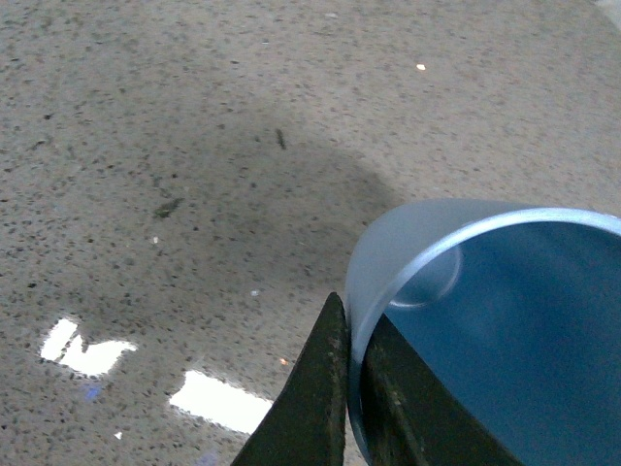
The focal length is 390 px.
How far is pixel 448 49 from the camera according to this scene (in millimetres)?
251

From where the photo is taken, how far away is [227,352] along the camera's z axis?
0.186 metres

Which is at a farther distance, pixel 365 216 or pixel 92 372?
pixel 365 216

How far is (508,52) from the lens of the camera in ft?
0.891

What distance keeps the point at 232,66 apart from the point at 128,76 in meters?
0.050

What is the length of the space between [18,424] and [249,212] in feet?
0.426

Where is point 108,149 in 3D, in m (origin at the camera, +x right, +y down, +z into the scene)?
(-0.090, -0.040, 0.172)

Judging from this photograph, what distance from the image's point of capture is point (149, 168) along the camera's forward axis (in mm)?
178

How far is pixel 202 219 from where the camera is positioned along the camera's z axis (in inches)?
7.28

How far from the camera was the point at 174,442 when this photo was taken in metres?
0.174

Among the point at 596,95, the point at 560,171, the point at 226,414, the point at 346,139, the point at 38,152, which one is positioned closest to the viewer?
the point at 38,152

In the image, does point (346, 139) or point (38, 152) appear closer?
point (38, 152)

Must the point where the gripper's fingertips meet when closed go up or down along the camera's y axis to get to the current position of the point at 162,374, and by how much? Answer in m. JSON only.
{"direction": "down", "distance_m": 0.040}

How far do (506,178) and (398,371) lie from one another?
0.232 m

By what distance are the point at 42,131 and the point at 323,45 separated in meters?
0.147

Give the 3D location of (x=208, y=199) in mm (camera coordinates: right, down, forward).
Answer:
(-49, -19, 187)

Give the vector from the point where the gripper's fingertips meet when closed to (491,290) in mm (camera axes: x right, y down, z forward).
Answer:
(64, -1, 52)

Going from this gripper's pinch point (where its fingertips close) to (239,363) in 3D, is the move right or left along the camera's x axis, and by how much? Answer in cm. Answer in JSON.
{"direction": "left", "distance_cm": 4.3}

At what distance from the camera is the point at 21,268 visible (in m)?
0.158

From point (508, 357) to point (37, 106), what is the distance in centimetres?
21.3

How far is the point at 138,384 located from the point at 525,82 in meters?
0.309

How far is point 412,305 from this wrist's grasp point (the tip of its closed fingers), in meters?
0.083

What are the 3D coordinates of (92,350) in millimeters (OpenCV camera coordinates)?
(-93, 48, 165)

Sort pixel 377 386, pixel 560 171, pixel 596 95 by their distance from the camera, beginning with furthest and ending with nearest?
pixel 596 95, pixel 560 171, pixel 377 386

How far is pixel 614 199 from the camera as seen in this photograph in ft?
0.994

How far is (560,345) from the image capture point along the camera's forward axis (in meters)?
0.122

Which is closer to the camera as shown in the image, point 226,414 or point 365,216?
point 226,414
